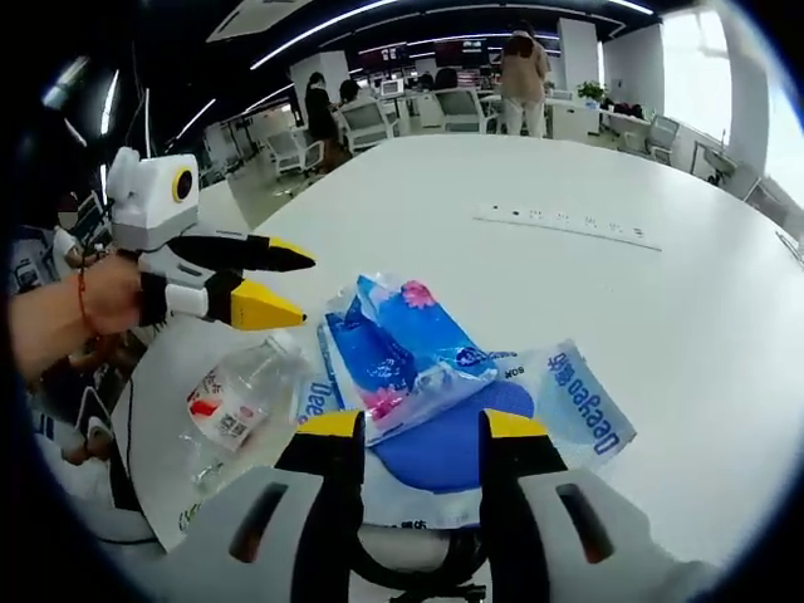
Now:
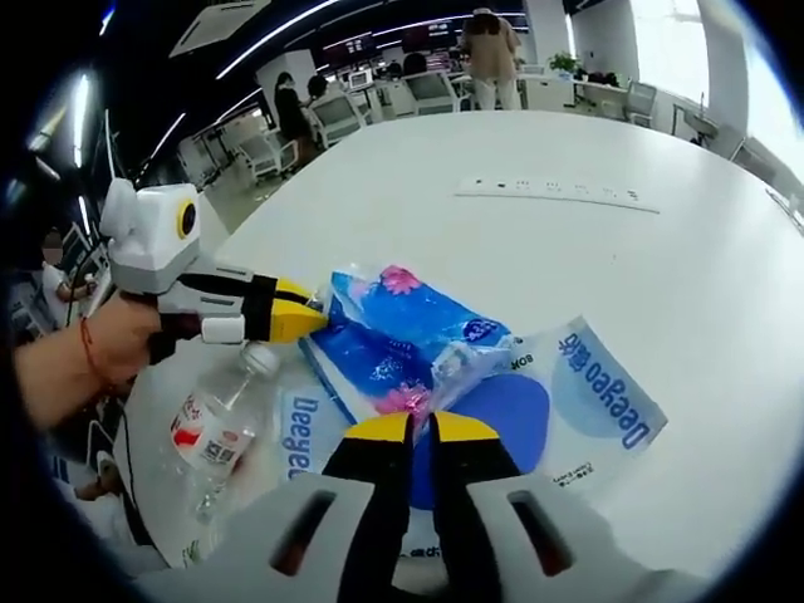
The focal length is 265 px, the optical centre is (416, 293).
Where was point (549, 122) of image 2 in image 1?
[570, 153]
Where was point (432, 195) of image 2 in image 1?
[451, 215]
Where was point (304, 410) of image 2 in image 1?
[320, 393]
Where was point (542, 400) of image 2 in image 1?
[528, 406]
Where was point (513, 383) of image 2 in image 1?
[505, 390]
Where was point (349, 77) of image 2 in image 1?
[381, 84]
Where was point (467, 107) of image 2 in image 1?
[494, 127]
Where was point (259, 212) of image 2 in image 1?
[284, 210]
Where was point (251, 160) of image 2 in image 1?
[276, 155]
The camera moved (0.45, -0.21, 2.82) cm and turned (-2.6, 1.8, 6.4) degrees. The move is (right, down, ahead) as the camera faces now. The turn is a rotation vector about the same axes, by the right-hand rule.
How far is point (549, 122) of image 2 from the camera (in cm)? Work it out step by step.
In image 1: (570, 153)
Lens distortion: too large to triangulate
Estimated depth: about 53.1 cm
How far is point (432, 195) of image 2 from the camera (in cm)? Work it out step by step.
In image 1: (451, 215)
Lens distortion: small
Without the rotation = (451, 215) rotated by (2.6, -1.8, -6.4) degrees = (433, 199)
Shift in y = 199 - 195 = 4 px, too small to triangulate
Estimated depth: about 34.1 cm
